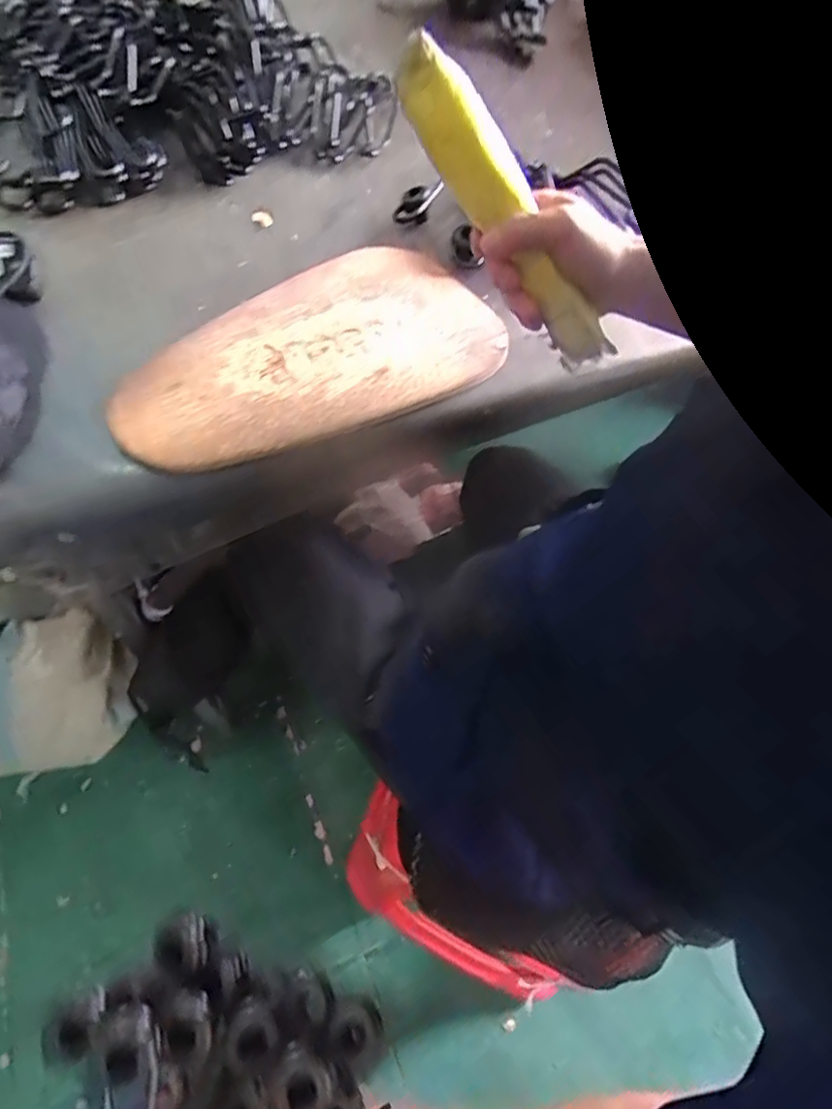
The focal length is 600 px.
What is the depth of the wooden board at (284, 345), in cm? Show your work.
Edge pixels: (114, 439), (477, 294)
Physical span ≈ 35.0 cm
Span in the image = √((477 − 114)² + (439 − 294)²) = 391 px
Depth = focal length × physical span / span in the image = 600 × 35.0 / 391 = 53.7 cm
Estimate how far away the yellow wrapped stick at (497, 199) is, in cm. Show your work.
Edge pixels: (407, 39), (596, 358)
Physical span ≈ 27.0 cm
Span in the image = √((596 − 407)² + (358 − 39)²) = 371 px
Depth = focal length × physical span / span in the image = 600 × 27.0 / 371 = 43.7 cm
